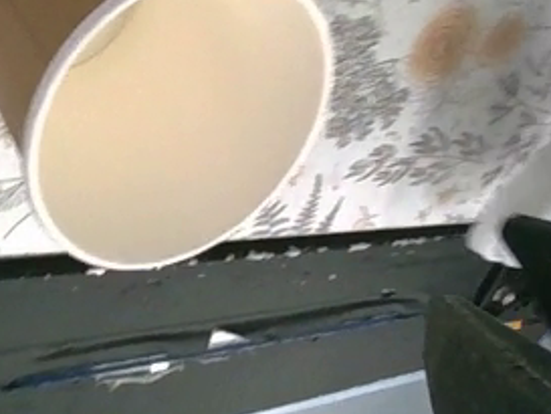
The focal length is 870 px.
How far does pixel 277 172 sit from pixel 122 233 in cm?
4.9

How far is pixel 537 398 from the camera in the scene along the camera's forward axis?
99 millimetres

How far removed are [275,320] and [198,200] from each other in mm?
236

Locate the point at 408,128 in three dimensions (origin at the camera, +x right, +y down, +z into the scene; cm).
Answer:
(6.5, -3.9, 43.6)

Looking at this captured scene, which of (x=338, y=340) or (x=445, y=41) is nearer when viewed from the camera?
(x=445, y=41)

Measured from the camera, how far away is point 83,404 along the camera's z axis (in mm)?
408

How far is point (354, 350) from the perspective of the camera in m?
0.538

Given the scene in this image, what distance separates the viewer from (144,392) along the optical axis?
0.433 meters

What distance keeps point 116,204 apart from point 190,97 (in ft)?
0.168

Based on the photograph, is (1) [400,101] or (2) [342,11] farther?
(1) [400,101]

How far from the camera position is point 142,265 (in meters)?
0.234

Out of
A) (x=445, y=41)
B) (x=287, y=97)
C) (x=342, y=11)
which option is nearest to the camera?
(x=287, y=97)

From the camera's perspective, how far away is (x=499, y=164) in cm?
51.2

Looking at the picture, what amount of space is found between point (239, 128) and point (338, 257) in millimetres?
227

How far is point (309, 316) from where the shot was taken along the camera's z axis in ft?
1.600

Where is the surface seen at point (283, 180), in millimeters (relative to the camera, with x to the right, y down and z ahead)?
(2, -8, 248)

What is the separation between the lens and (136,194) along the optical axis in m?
0.231

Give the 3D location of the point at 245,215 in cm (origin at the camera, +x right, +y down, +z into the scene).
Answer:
(-0.9, 0.2, 24.8)

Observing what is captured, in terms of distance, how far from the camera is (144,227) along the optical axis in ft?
0.759

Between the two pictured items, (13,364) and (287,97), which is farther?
(13,364)

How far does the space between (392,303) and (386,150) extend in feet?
0.437

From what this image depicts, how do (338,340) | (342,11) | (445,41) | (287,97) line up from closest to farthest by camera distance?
1. (287,97)
2. (342,11)
3. (445,41)
4. (338,340)
